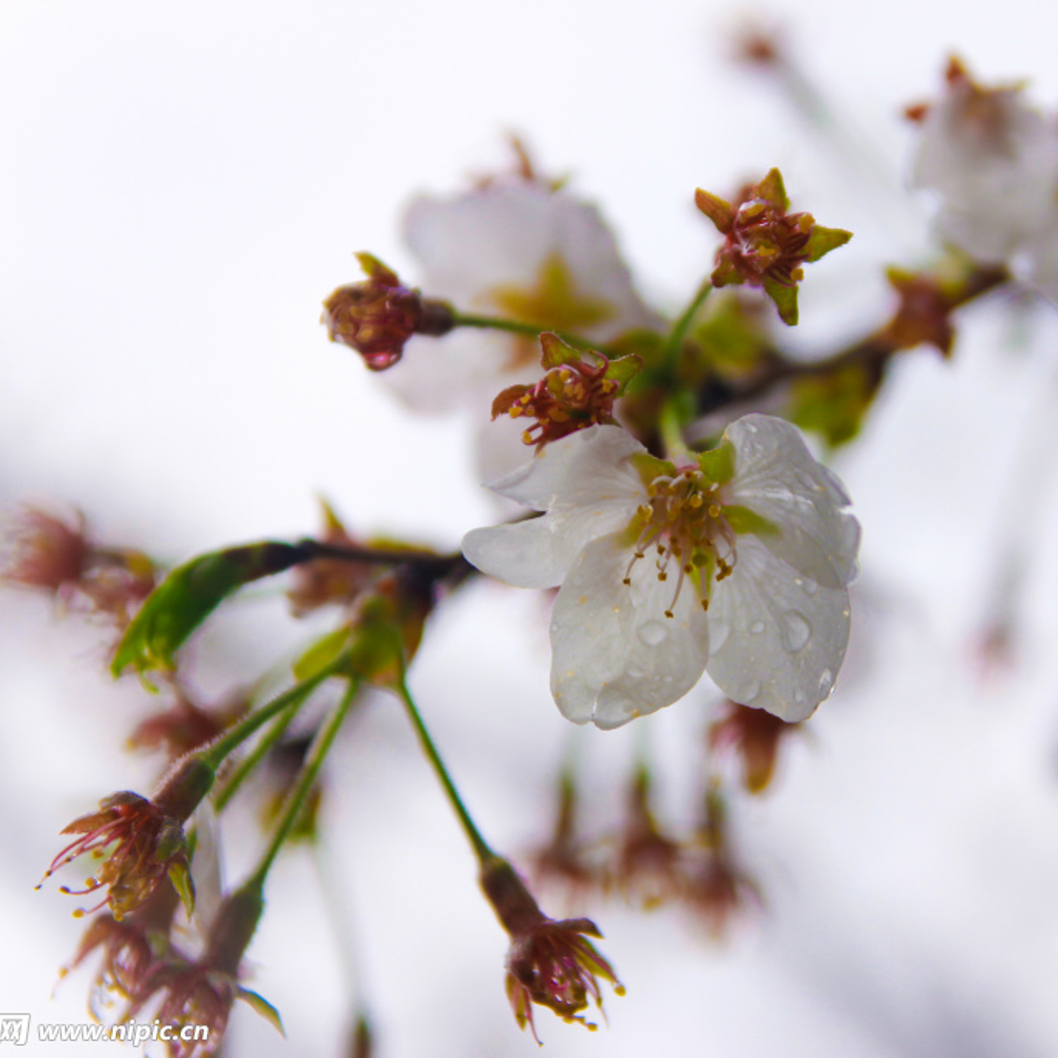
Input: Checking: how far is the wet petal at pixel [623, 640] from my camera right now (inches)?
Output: approximately 3.5 inches
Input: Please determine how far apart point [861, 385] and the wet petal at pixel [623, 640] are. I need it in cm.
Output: approximately 4.4 centimeters
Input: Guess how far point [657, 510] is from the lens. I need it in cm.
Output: approximately 9.2 centimeters
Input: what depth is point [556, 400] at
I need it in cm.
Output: approximately 8.3 centimeters
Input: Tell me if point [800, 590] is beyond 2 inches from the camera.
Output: yes
